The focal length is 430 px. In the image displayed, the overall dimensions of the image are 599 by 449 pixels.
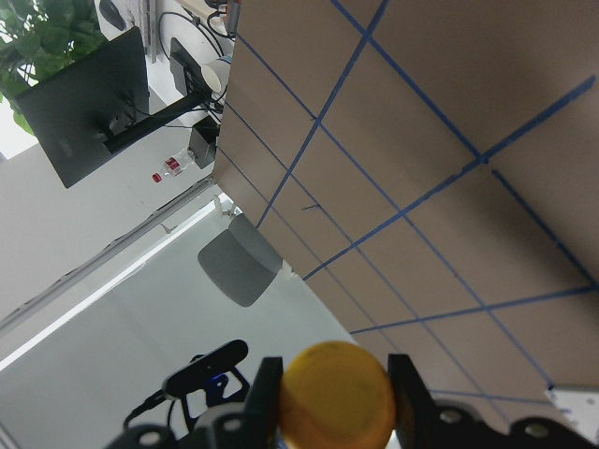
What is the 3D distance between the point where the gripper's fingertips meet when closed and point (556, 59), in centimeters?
45.7

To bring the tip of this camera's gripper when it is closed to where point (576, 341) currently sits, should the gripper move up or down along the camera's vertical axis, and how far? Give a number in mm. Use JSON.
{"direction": "down", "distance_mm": 137}

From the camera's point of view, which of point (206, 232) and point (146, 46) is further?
point (206, 232)

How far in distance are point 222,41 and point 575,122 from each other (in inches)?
31.80

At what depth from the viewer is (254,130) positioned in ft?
3.486

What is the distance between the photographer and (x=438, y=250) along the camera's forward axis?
82.3 centimetres

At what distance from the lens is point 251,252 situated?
2.288 m

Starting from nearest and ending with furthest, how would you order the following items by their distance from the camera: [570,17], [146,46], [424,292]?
[570,17] < [424,292] < [146,46]

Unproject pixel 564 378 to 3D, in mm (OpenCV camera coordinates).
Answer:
(473, 285, 783)

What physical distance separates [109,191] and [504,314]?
2.254m

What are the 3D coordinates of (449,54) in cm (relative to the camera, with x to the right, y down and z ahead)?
(18.3, -21.1, 54.6)

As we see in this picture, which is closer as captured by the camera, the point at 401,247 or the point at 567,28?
the point at 567,28

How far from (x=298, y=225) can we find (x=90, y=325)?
1482 millimetres

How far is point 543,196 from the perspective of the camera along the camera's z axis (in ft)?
1.893

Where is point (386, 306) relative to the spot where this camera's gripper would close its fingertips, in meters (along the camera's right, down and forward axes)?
(0.203, 0.163, 0.979)

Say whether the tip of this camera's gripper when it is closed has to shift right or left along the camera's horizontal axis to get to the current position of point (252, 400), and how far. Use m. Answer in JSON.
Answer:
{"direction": "left", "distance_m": 0.026}

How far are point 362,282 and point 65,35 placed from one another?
2.182 metres

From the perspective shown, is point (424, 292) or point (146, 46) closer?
point (424, 292)

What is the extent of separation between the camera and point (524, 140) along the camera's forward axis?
546 millimetres

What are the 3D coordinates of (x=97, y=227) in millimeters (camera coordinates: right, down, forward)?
(-1155, 34, 2412)

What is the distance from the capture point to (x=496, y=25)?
18.96 inches

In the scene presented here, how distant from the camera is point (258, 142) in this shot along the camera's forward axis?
108.6 cm

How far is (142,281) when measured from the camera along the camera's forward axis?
224.7 centimetres

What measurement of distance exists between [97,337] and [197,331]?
479 mm

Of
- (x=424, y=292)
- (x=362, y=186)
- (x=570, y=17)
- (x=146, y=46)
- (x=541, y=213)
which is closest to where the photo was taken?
(x=570, y=17)

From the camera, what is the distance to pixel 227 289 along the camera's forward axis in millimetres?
2227

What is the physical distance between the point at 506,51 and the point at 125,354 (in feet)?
7.125
